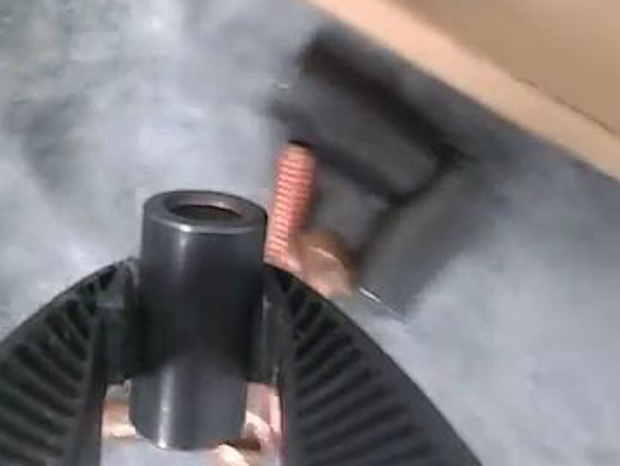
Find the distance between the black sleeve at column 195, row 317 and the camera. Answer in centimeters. 11.3 centimeters.
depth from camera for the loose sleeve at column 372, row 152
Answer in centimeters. 15.6 centimeters.
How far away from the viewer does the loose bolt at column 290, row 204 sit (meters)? 0.167 meters.
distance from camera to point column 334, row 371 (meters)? 0.105 meters.
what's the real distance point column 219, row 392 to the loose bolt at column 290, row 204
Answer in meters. 0.058 meters.
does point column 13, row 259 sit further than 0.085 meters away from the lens Yes.
